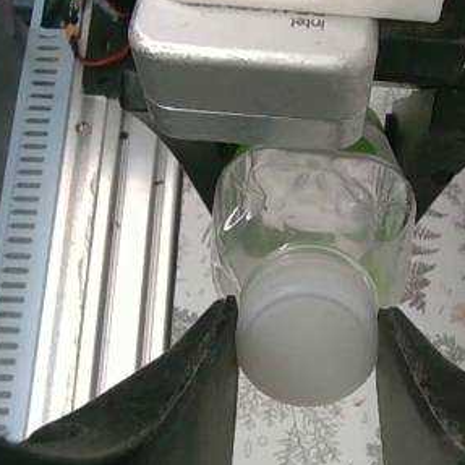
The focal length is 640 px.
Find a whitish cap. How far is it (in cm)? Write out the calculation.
Position in the image: (302, 328)
Endpoints: (307, 248), (307, 405)
Apparent size = 405 − 248 = 157 px
Actual size ≈ 3.5 cm
Distance = focal length × actual size / apparent size = 640 × 3.5 / 157 = 14.3 cm
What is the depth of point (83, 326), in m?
0.458
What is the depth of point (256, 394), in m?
0.457
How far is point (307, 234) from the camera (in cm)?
16.4
